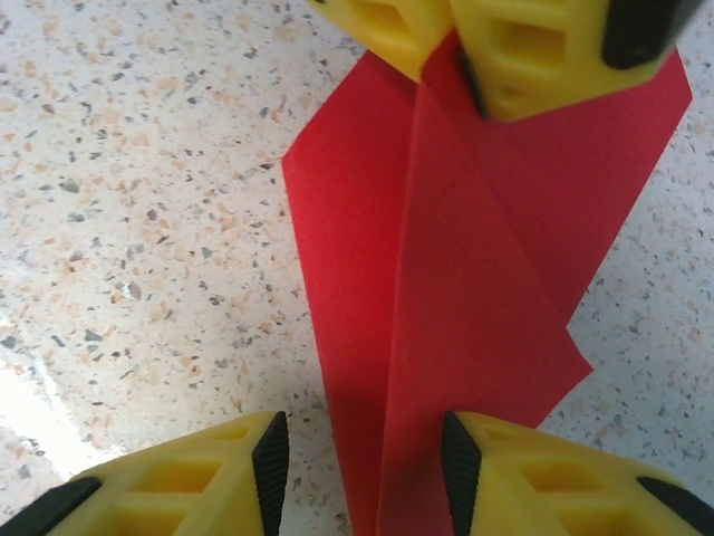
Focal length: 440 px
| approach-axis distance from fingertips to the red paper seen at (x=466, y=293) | 0.013 m |
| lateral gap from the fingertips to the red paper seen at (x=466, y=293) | 0.021 m right |
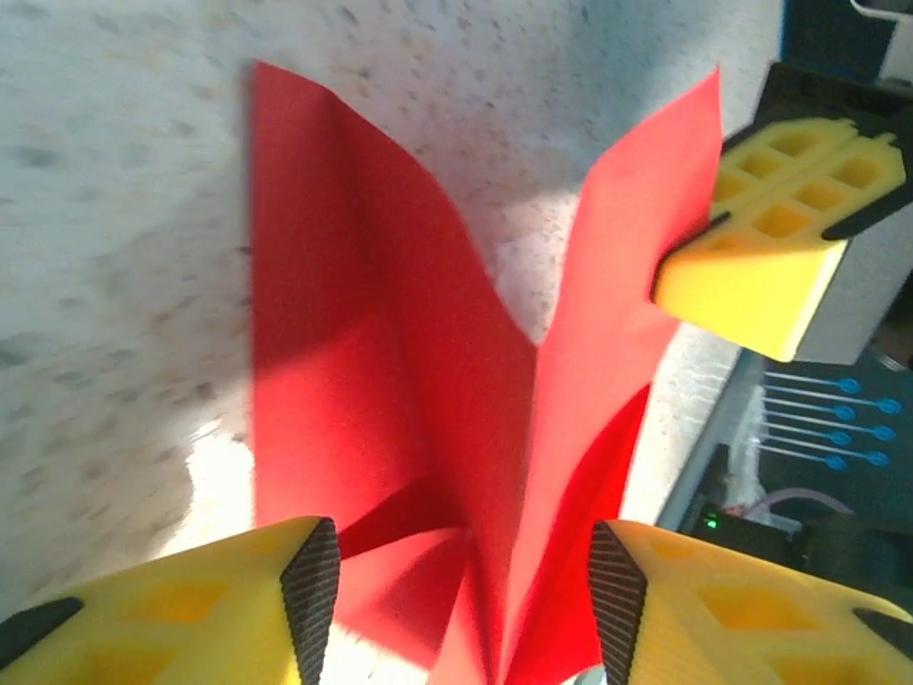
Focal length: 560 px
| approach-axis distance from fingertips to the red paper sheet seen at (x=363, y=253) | 0.043 m |
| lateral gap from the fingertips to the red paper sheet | 0.021 m left |
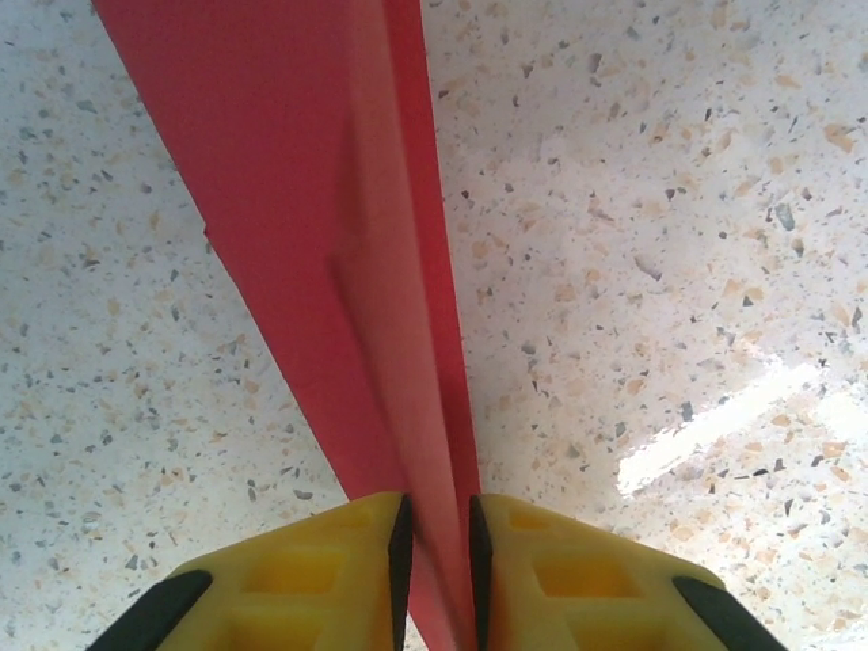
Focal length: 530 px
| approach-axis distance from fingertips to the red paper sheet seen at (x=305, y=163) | 0.041 m |
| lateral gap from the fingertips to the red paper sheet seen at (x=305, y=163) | 0.028 m left |
